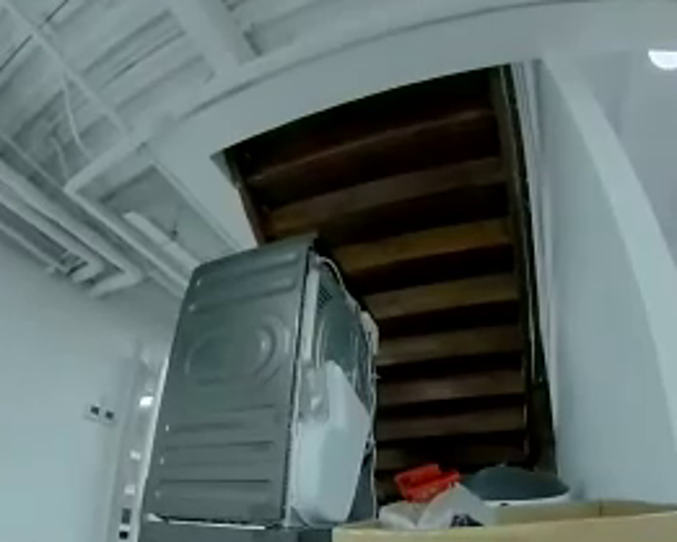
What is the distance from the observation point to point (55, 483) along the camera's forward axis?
1.85 meters

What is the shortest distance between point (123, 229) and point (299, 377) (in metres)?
1.62

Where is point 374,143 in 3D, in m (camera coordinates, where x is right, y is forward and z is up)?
(0.148, 1.776, 0.554)

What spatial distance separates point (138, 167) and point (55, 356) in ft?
4.08

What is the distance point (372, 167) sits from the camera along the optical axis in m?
1.88

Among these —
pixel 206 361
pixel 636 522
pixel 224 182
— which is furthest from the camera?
pixel 224 182

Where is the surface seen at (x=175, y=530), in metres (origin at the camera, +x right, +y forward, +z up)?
(-0.445, 0.829, -0.624)

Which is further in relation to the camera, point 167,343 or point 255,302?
point 167,343

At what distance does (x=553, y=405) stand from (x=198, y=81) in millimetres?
2476

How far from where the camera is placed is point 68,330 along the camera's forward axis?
7.539 feet

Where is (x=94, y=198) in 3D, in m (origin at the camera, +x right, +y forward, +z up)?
(-1.285, 2.062, 0.447)

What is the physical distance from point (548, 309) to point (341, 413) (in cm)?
147.7

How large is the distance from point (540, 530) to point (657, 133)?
16.713 ft

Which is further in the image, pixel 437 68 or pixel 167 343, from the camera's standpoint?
pixel 167 343

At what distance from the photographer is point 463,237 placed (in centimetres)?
183.2

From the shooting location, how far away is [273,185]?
6.582ft

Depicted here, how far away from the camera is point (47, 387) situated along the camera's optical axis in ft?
6.72

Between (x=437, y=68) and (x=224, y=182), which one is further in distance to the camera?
(x=224, y=182)

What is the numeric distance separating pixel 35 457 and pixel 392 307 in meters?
2.19

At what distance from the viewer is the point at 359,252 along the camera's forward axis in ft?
6.63

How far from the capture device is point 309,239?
1230 millimetres

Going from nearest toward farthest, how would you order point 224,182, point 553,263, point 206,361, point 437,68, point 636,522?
1. point 636,522
2. point 206,361
3. point 437,68
4. point 553,263
5. point 224,182

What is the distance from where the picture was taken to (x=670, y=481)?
48.7cm
